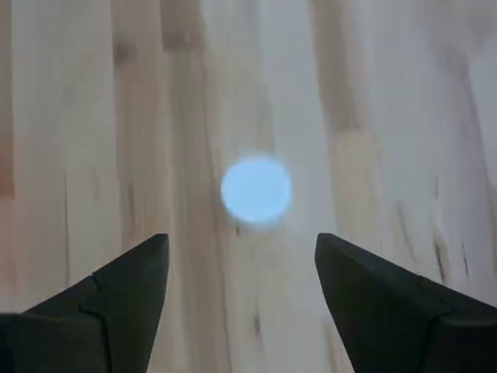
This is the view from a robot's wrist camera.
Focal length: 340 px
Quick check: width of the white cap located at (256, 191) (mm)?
Approx. 44 millimeters
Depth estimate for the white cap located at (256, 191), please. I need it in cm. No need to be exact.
Approx. 21 centimeters
